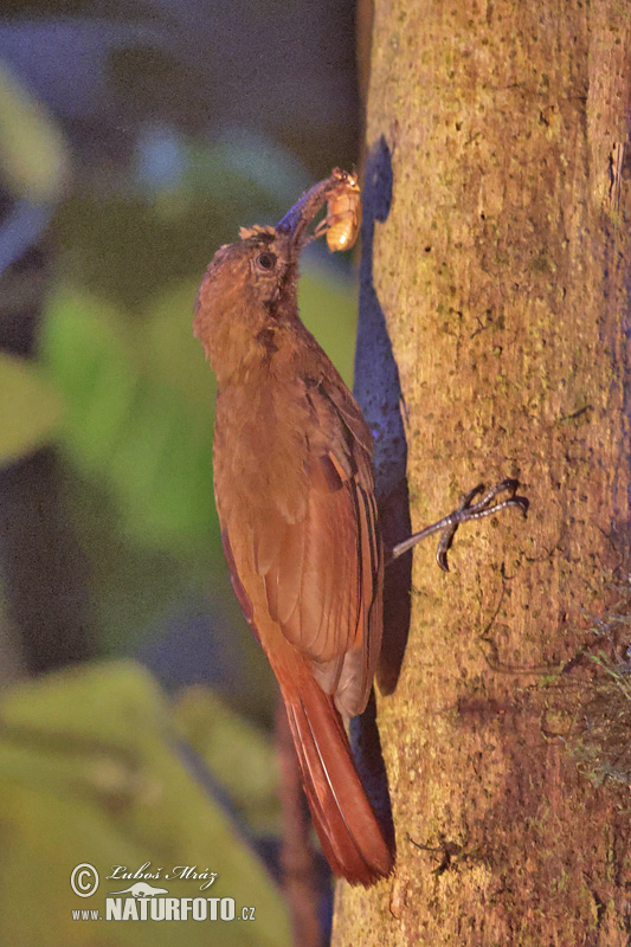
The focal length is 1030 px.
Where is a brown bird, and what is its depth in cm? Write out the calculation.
Pixel: (307, 513)
Opposite edges: (259, 229), (360, 880)
Size in the image = sqrt((360 - 259)^2 + (880 - 229)^2) = 659 px
Physical size: about 18.5 cm
Distance = focal length * physical size / size in the image = 1030 * 18.5 / 659 = 28.9 cm
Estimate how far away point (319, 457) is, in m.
0.290
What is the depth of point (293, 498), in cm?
28.7
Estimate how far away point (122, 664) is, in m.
0.371
